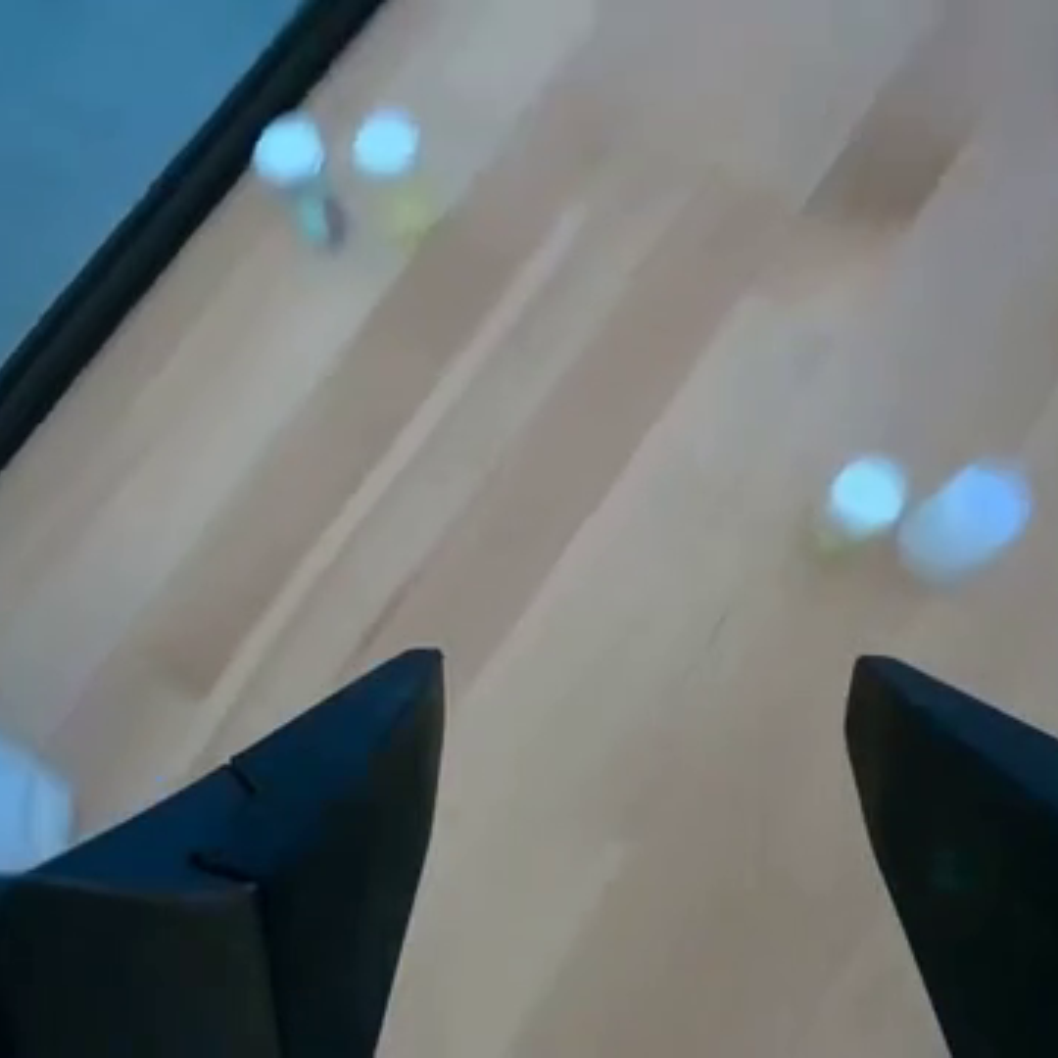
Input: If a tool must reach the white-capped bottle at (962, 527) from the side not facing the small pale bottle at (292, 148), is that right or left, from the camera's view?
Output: right
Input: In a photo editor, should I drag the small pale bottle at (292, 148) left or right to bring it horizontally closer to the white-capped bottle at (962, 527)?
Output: right
